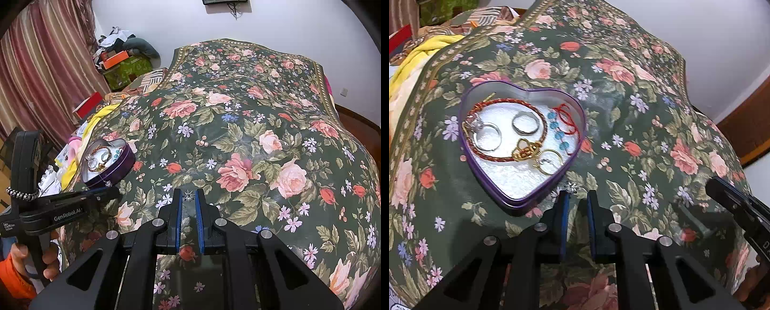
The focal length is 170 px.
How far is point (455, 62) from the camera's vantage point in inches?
5.70

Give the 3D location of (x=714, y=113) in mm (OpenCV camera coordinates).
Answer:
(1880, -567, 1666)

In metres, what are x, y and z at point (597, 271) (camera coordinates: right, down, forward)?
(0.015, 0.091, 0.106)

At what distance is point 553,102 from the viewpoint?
13.8 cm

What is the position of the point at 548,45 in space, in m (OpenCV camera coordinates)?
(-0.046, -0.163, 0.204)

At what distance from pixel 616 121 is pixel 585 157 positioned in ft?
0.213

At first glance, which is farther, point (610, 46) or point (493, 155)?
point (610, 46)

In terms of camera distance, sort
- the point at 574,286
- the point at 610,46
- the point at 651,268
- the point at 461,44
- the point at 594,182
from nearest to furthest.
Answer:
the point at 651,268, the point at 574,286, the point at 594,182, the point at 461,44, the point at 610,46

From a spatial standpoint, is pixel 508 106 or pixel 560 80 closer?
pixel 508 106

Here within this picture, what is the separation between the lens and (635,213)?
0.470ft

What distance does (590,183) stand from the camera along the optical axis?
143 mm

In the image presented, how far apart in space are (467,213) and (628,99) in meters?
0.205

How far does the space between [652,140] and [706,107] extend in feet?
7.248

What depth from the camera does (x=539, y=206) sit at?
0.120 m

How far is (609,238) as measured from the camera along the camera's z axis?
0.235 feet

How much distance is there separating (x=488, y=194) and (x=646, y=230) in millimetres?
143

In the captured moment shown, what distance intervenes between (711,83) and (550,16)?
1.912m

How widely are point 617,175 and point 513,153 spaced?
0.323 ft

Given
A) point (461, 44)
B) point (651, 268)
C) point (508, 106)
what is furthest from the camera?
point (461, 44)

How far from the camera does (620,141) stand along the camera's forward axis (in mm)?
185

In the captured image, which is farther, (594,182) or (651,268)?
(594,182)

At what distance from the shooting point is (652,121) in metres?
0.199

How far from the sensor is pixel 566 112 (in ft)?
0.469
